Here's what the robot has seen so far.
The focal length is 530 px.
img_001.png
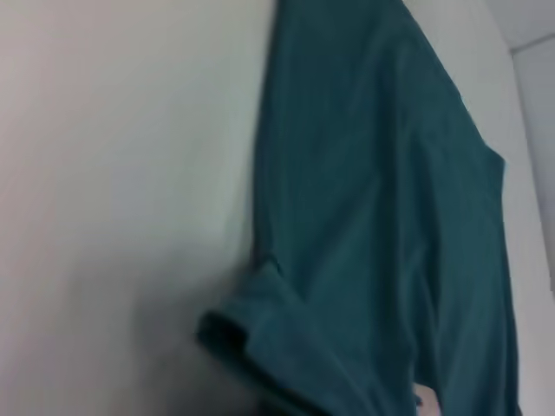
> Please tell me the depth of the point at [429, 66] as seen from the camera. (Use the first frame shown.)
about 62.7 centimetres
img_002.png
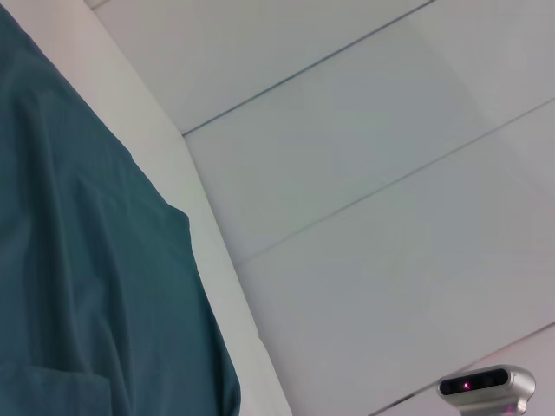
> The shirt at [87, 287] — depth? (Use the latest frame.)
about 40.6 centimetres
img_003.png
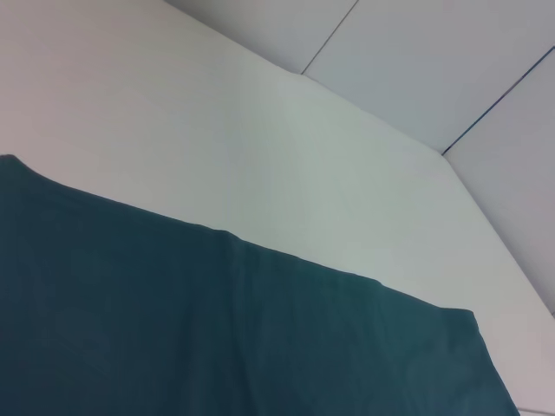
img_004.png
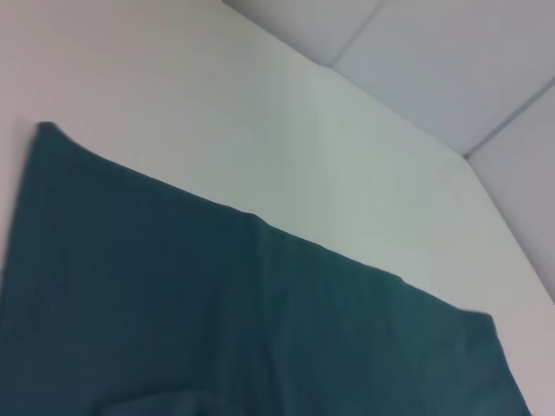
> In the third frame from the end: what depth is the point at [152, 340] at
about 46.9 centimetres
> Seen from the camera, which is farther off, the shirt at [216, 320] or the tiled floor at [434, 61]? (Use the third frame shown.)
the tiled floor
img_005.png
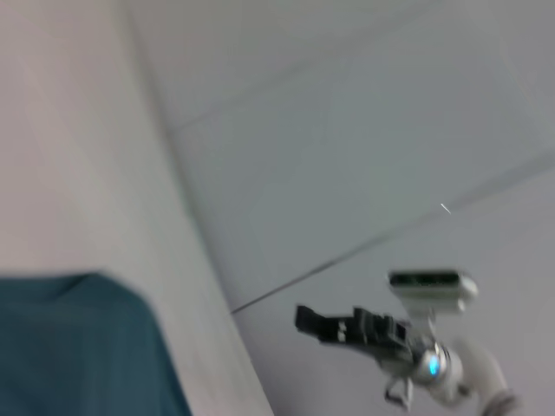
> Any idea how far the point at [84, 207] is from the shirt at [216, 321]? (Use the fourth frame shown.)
about 11.3 centimetres
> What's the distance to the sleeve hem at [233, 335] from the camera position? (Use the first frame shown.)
about 25.1 centimetres
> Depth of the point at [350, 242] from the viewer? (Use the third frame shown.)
about 58.5 centimetres
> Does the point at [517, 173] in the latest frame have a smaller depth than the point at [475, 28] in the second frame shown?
yes
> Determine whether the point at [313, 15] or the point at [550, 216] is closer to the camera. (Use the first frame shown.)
the point at [313, 15]
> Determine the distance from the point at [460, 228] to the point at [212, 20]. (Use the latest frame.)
about 64.3 centimetres
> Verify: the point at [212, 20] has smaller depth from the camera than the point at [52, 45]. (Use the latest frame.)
no
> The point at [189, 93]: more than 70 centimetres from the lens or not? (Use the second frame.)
yes
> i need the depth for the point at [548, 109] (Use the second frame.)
about 106.5 centimetres
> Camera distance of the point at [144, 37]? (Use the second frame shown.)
about 106.5 centimetres
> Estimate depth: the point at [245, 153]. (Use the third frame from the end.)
about 57.7 centimetres
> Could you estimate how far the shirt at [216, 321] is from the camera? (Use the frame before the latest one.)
about 34.6 centimetres
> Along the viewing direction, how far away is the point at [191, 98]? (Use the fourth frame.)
about 52.6 centimetres
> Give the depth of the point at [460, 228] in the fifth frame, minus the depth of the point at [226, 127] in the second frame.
-38.0 centimetres
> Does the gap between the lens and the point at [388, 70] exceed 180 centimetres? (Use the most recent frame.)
no
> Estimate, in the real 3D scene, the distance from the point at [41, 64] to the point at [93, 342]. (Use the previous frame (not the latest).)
about 23.8 centimetres
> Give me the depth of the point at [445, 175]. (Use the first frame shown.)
about 59.2 centimetres
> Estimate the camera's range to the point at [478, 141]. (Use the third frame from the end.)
about 103.1 centimetres
